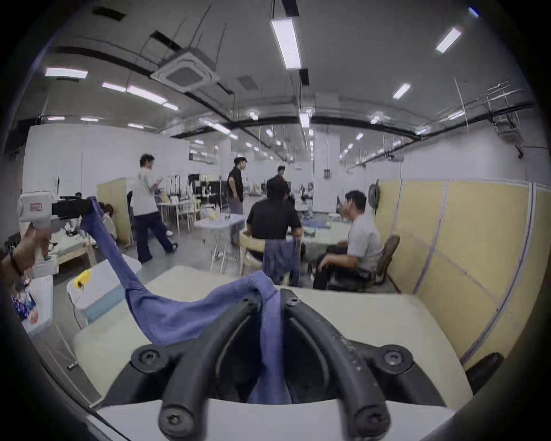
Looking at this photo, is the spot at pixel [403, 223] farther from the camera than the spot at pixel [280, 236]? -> yes
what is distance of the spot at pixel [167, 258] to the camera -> roughly 235 centimetres
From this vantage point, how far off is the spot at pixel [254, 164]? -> roughly 741 centimetres
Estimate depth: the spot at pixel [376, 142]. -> roughly 620 centimetres
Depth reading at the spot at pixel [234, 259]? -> roughly 237 centimetres
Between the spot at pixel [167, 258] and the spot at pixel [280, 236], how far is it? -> roughly 215 centimetres
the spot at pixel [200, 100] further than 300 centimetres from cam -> yes
